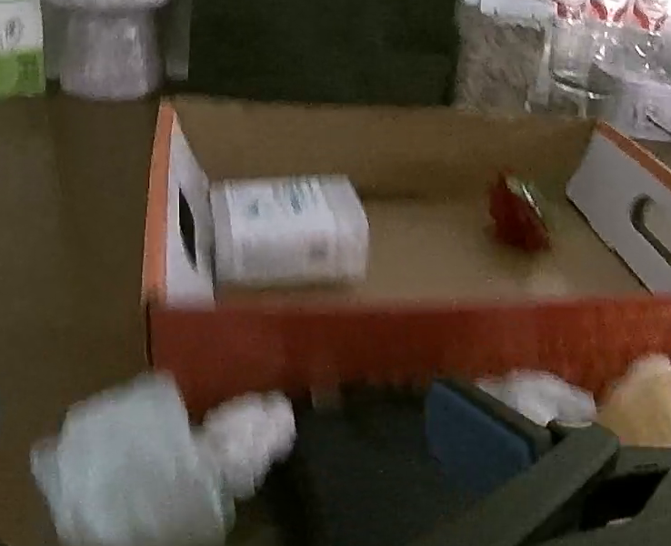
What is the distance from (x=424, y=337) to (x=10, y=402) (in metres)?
0.187

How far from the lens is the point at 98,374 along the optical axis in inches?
12.21

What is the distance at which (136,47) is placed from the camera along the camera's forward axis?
0.612 metres

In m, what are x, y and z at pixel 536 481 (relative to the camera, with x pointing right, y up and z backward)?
(0.027, -0.027, -0.084)

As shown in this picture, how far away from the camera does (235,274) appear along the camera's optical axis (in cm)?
36.4

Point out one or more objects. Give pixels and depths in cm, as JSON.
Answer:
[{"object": "orange cardboard box", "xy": [445, 335], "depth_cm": 27.4}, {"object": "cotton swab pack", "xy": [288, 230], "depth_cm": 36.3}, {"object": "crumpled white bag", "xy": [132, 485], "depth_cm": 19.8}, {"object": "table", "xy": [0, 244], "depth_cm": 39.2}, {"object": "red flower clip", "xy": [518, 212], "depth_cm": 43.7}]

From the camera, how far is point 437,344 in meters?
0.276

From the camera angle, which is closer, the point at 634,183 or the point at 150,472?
the point at 150,472

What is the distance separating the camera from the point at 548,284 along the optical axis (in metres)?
0.421

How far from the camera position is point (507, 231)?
44.8cm

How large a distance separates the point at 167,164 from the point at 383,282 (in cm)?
14.2

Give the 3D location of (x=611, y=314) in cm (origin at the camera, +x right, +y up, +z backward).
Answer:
(12.5, -2.0, -28.7)

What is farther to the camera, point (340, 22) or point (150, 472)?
point (340, 22)

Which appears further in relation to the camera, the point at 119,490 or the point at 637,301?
the point at 637,301

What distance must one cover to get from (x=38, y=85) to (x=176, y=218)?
1.303ft

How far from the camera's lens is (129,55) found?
61.2 centimetres

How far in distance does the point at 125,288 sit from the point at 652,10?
69.0cm

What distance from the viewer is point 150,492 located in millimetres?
198
